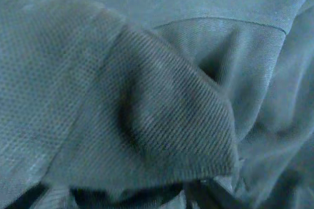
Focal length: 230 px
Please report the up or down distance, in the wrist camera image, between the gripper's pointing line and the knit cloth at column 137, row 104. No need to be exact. 30 mm up
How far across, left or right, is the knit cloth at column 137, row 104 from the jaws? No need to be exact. 4 mm to the right
